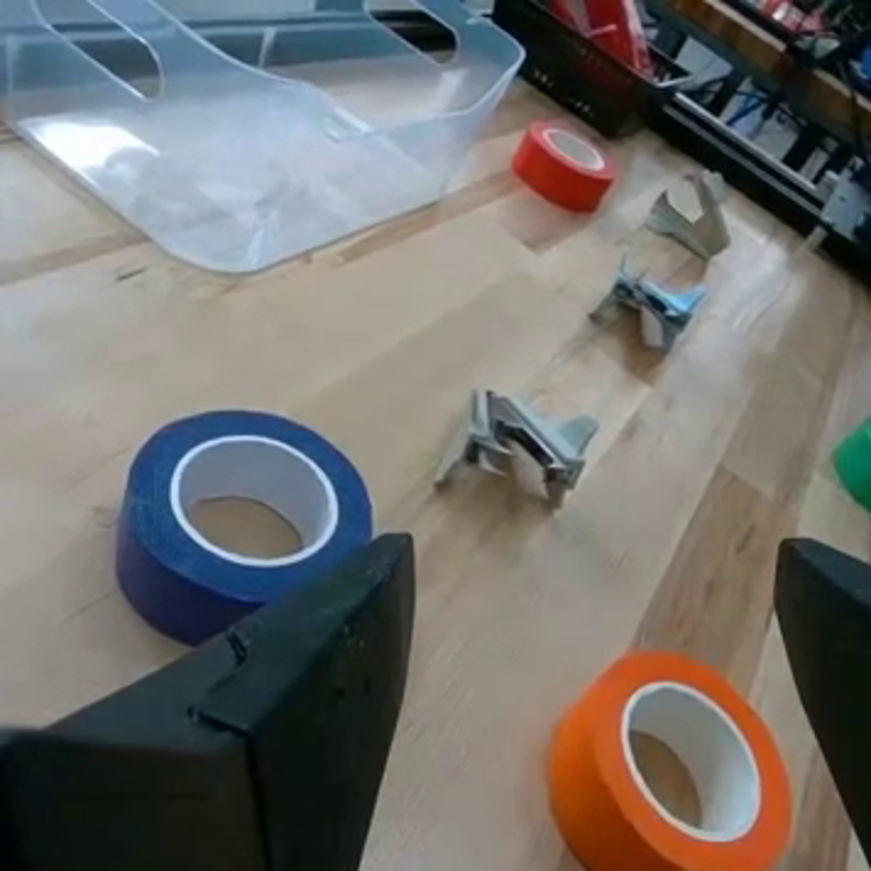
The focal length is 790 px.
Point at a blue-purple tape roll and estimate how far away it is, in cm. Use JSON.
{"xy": [231, 453], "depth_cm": 21.8}
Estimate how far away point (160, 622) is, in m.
0.193
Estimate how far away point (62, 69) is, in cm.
27.6
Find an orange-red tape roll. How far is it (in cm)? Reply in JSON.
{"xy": [659, 696], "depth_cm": 22.7}
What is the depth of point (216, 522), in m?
0.221
